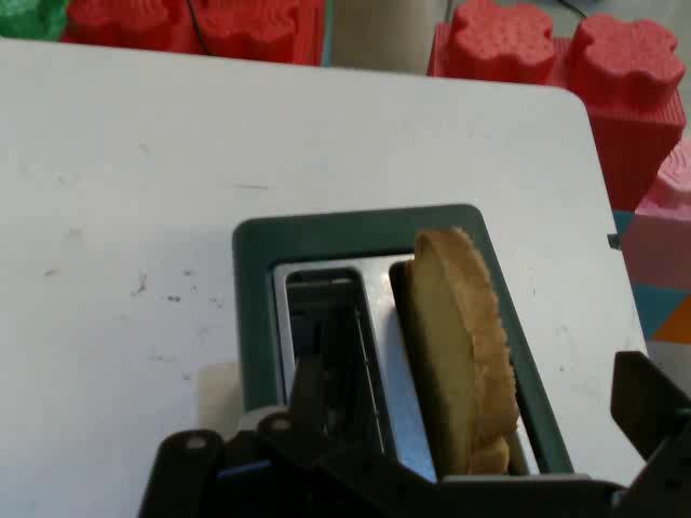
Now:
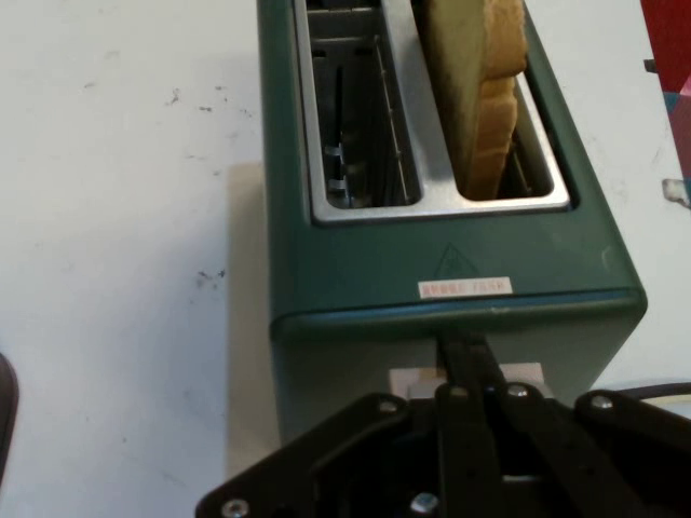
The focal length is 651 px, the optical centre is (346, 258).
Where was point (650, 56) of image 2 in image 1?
[613, 231]
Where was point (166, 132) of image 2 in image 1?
[133, 328]
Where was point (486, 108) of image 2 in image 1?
[478, 458]
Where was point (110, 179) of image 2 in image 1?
[73, 390]
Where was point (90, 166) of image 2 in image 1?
[51, 374]
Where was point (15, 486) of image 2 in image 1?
out of view
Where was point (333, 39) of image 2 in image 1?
[311, 302]
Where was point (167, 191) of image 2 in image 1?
[134, 402]
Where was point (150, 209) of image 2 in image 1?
[116, 426]
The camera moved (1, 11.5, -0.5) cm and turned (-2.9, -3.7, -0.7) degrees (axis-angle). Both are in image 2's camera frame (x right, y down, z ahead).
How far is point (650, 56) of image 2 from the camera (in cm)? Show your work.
Match in image 1: (613, 231)
Lens distortion: small
Without the rotation = (613, 231) rotated by (2.9, 3.7, 0.7) degrees = (665, 200)
Shift in y = 200 - 56 = 144 px
Pixels from centre = 200 - 258 = -58 px
Depth = (focal length * move down - pixels from centre * move ahead) / shift = (651 * 11.5 - (-58) * (-0.5)) / 144 = (7486.5 - 29) / 144 = 7457.5 / 144 = 51.8 cm
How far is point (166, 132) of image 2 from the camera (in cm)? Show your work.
Match in image 1: (133, 328)
Lens distortion: small
Without the rotation = (133, 328) rotated by (2.9, 3.7, 0.7) degrees = (179, 292)
Shift in y = 292 - 132 = 160 px
Pixels from centre = 292 - 258 = 34 px
Depth = (focal length * move down - pixels from centre * move ahead) / shift = (651 * 11.5 - 34 * (-0.5)) / 160 = (7486.5 - (-17)) / 160 = 7503.5 / 160 = 46.9 cm
